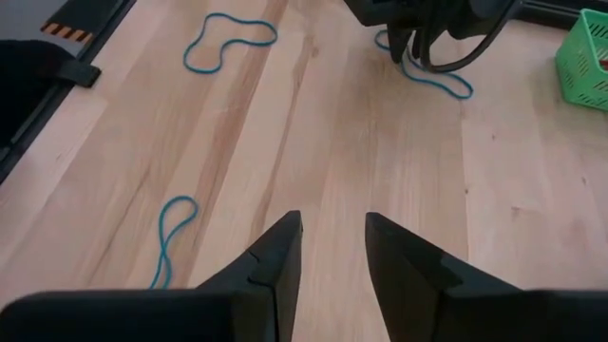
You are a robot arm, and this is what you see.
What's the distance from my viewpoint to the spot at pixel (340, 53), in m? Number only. 0.378
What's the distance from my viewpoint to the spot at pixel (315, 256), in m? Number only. 0.264
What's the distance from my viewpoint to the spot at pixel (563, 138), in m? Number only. 0.353
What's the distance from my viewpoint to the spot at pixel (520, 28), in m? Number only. 0.439
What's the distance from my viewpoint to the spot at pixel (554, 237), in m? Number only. 0.295
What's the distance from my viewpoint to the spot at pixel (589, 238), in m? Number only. 0.297
